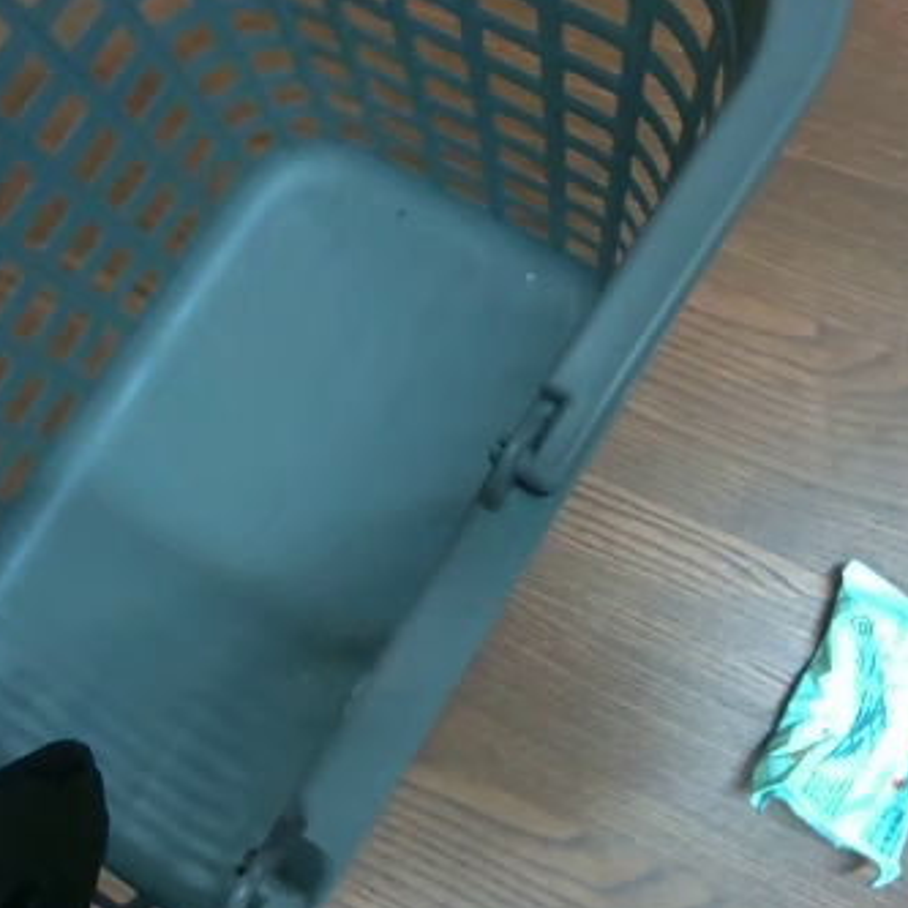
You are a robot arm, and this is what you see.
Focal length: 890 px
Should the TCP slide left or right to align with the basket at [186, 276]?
left
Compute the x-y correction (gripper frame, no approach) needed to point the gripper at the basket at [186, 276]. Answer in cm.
19 centimeters to the left; 4 centimeters down
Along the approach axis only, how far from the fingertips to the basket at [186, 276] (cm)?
40 centimeters
